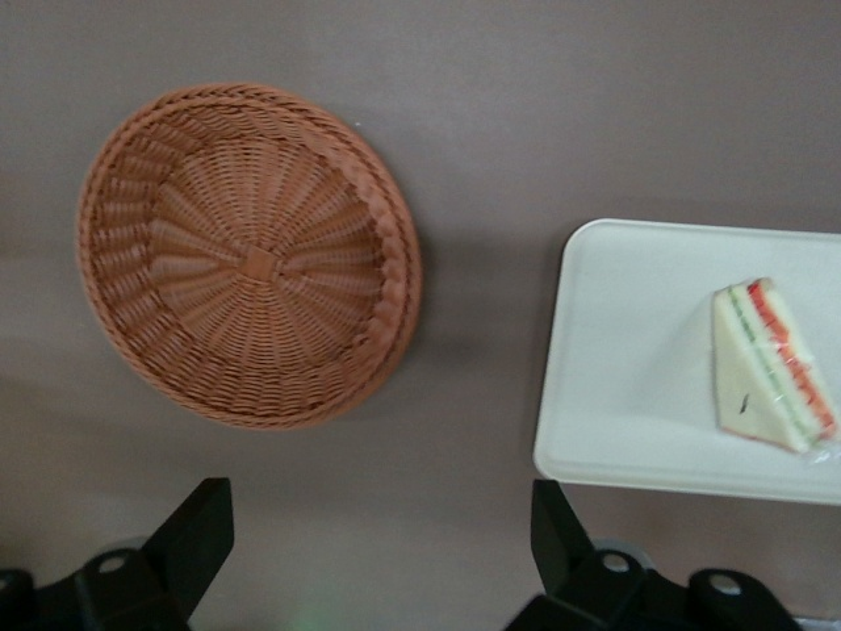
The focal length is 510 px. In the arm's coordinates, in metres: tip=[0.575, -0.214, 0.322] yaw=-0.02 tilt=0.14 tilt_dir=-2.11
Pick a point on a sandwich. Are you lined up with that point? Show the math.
Sandwich: pixel (774, 364)
Going straight down, the gripper lands at: (433, 279)
Error right in the picture ~ 0.283 m
Error up in the picture ~ -0.057 m
Picture right, in the arm's axes = (cos(yaw), sin(yaw)) = (cos(-0.02), sin(-0.02)) = (1.000, -0.020)
Picture up, in the arm's axes = (-sin(yaw), cos(yaw)) = (0.020, 1.000)
Move = error right * picture right + error up * picture up = 0.283 * (1.000, -0.020) + (-0.057) * (0.020, 1.000) = (0.282, -0.063) m
Target = tip + move = (0.575, -0.214) + (0.282, -0.063) = (0.857, -0.277) m
Distance to move = sqrt(0.282**2 + (-0.063)**2) = 0.289 m
Lined up (within 0.02 m)? 0.289 >= 0.02, so no
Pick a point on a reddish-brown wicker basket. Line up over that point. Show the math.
Reddish-brown wicker basket: pixel (249, 257)
Going straight down, the gripper lands at: (433, 279)
Error right in the picture ~ -0.166 m
Error up in the picture ~ 0.023 m
Picture right, in the arm's axes = (cos(yaw), sin(yaw)) = (cos(-0.02), sin(-0.02)) = (1.000, -0.020)
Picture up, in the arm's axes = (-sin(yaw), cos(yaw)) = (0.020, 1.000)
Move = error right * picture right + error up * picture up = -0.166 * (1.000, -0.020) + 0.023 * (0.020, 1.000) = (-0.166, 0.026) m
Target = tip + move = (0.575, -0.214) + (-0.166, 0.026) = (0.409, -0.188) m
Distance to move = sqrt((-0.166)**2 + 0.026**2) = 0.168 m
Lined up before the move (within 0.02 m)? 0.168 >= 0.02, so no
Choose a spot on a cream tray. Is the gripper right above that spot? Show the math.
Cream tray: pixel (632, 395)
Going straight down, the gripper lands at: (433, 279)
Error right in the picture ~ 0.193 m
Error up in the picture ~ -0.113 m
Picture right, in the arm's axes = (cos(yaw), sin(yaw)) = (cos(-0.02), sin(-0.02)) = (1.000, -0.020)
Picture up, in the arm's axes = (-sin(yaw), cos(yaw)) = (0.020, 1.000)
Move = error right * picture right + error up * picture up = 0.193 * (1.000, -0.020) + (-0.113) * (0.020, 1.000) = (0.191, -0.117) m
Target = tip + move = (0.575, -0.214) + (0.191, -0.117) = (0.766, -0.331) m
Distance to move = sqrt(0.191**2 + (-0.117)**2) = 0.224 m
Lined up (within 0.02 m)? 0.224 >= 0.02, so no
